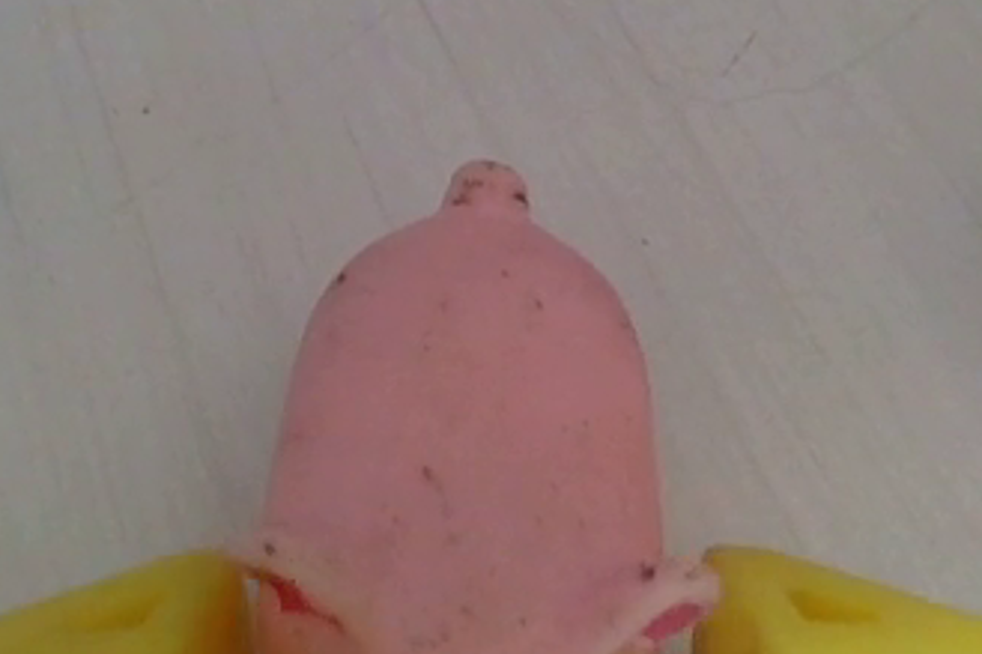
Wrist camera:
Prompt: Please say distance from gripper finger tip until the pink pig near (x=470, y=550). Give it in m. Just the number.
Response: 0.019

